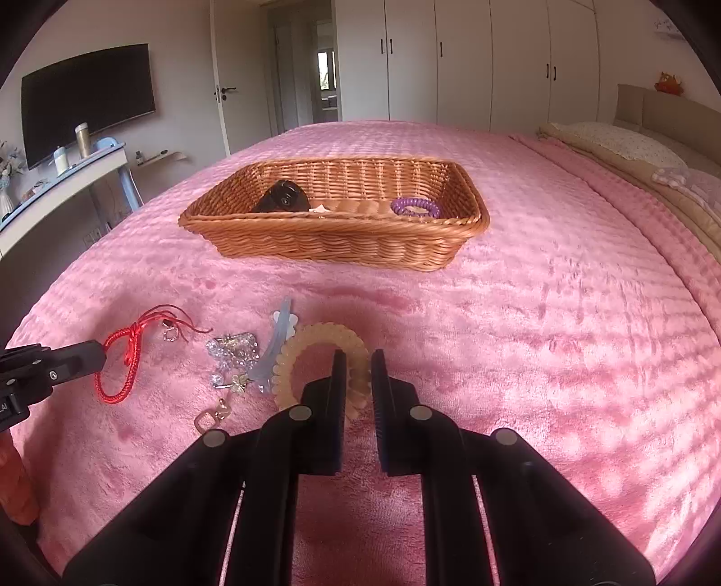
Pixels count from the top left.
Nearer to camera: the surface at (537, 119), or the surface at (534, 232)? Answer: The surface at (534, 232).
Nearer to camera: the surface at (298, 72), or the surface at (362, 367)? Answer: The surface at (362, 367).
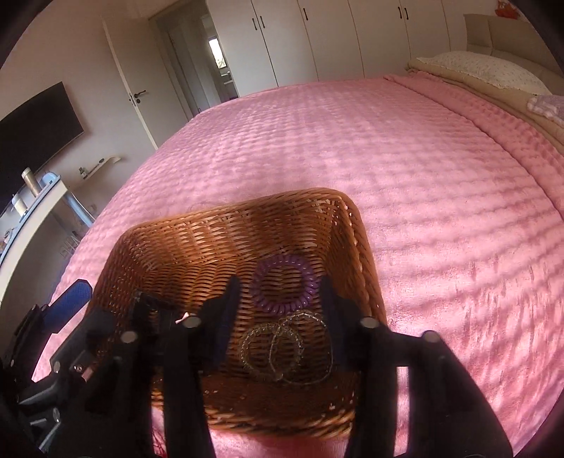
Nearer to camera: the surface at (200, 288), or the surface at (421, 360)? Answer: The surface at (421, 360).
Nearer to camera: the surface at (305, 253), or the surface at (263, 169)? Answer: The surface at (305, 253).
